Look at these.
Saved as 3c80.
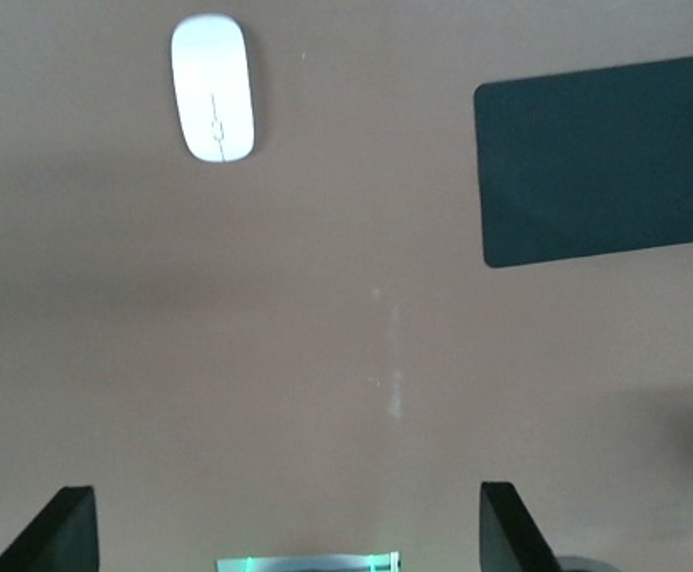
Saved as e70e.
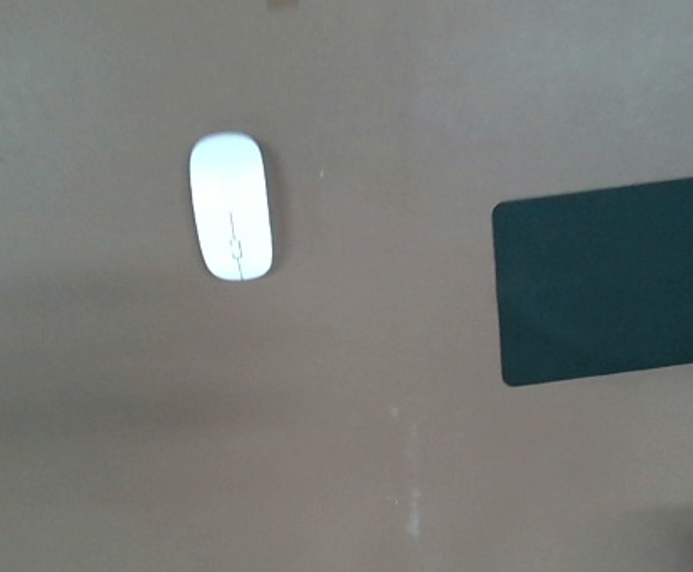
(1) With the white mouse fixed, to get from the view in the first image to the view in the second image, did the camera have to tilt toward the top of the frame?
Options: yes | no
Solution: yes
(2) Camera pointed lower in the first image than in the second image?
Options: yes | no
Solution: yes
